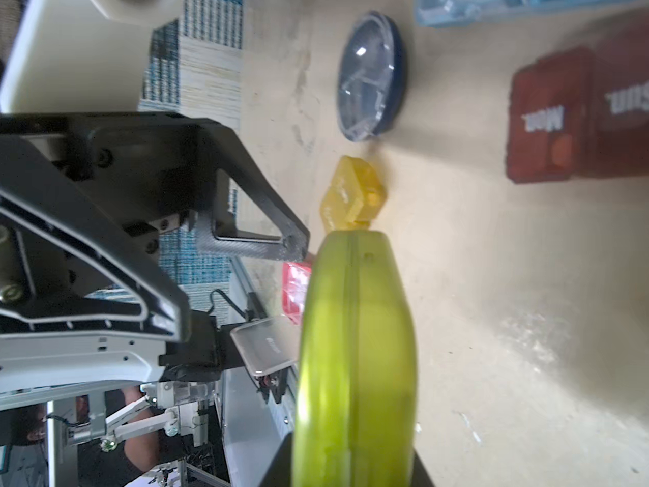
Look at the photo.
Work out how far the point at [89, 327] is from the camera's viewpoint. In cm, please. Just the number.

13.1

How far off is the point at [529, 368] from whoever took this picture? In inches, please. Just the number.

5.7

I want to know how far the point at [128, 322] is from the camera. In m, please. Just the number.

0.127

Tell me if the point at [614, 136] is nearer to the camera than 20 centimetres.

Yes.

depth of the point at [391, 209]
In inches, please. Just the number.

9.3

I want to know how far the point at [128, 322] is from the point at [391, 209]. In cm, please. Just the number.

16.8

